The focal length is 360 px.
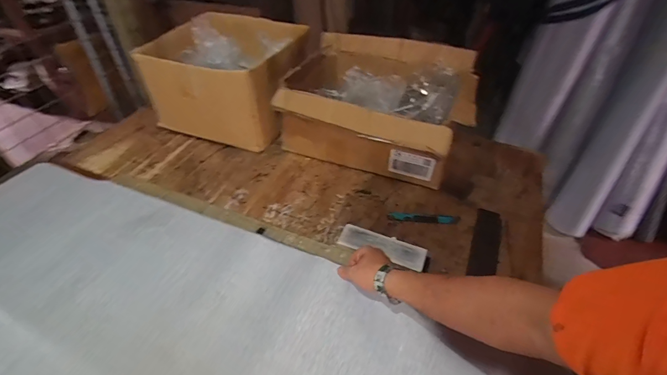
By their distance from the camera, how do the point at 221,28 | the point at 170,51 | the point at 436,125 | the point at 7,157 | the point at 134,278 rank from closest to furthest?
1. the point at 134,278
2. the point at 436,125
3. the point at 170,51
4. the point at 221,28
5. the point at 7,157

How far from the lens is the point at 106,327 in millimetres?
616

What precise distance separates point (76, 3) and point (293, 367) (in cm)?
124.5

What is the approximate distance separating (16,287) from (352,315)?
2.007 ft

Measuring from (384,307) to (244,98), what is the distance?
61.6 centimetres

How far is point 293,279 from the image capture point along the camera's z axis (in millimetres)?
677

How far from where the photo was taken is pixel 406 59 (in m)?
1.01

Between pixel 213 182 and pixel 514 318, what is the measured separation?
75.5cm

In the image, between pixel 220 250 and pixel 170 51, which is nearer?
pixel 220 250

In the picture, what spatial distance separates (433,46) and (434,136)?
341 millimetres

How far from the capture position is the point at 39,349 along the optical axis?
58.1 cm

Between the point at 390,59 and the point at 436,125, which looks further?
the point at 390,59

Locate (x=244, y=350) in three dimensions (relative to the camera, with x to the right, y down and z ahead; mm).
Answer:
(-145, 267, 588)

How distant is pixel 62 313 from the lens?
0.63 meters

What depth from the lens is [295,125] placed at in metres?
0.96

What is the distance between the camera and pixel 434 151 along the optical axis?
768 millimetres

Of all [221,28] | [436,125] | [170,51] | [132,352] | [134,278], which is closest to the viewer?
[132,352]

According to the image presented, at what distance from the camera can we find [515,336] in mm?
425

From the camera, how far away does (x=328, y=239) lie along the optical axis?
2.584 feet

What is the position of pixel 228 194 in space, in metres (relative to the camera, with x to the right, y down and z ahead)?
(-0.270, 0.019, 0.920)

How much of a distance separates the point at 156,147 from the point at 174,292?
51.9 centimetres

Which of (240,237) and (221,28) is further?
(221,28)

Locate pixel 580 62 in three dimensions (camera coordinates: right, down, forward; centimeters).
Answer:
(100.6, -50.9, 145.9)
